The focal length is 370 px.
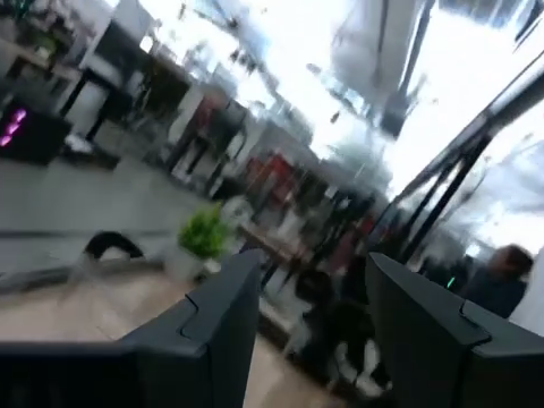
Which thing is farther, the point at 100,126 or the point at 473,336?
the point at 100,126

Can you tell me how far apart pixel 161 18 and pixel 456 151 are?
3747mm

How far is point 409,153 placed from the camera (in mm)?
4478

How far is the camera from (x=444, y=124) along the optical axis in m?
4.258

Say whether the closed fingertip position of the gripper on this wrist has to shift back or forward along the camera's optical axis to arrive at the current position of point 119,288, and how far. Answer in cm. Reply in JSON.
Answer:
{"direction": "forward", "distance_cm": 50.6}

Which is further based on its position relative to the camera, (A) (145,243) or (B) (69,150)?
(B) (69,150)

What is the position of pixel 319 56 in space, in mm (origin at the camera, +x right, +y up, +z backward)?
(580, 1810, -4478)

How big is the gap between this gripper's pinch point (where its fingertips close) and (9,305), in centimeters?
46.9

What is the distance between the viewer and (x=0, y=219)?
2300 millimetres

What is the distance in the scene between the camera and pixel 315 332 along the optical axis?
76.7cm

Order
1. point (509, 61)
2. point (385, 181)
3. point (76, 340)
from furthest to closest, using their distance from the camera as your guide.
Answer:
point (385, 181)
point (509, 61)
point (76, 340)

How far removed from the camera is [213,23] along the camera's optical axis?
4664 mm

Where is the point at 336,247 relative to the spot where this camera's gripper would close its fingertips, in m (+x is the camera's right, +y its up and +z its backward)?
(0.360, -0.234, -2.018)

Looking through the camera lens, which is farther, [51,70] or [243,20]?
[243,20]

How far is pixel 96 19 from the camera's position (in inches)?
152.51

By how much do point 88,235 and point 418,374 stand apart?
121.82 inches

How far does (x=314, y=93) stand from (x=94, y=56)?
259.0cm

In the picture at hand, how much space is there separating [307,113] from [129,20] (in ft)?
7.661

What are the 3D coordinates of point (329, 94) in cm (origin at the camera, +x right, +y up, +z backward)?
(74.9, 142.2, -475.8)

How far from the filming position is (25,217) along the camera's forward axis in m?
2.507

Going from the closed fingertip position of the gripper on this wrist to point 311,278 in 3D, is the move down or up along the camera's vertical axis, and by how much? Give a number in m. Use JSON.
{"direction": "down", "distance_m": 0.109}

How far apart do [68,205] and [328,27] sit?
314.5 centimetres

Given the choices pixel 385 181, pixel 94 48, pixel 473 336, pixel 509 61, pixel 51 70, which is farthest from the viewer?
pixel 385 181

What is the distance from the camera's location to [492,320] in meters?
0.065

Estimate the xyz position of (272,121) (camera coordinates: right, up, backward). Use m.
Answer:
(0.013, 1.093, -4.907)

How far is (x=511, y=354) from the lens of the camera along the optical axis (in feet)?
0.165

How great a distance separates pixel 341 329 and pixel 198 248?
33.6cm
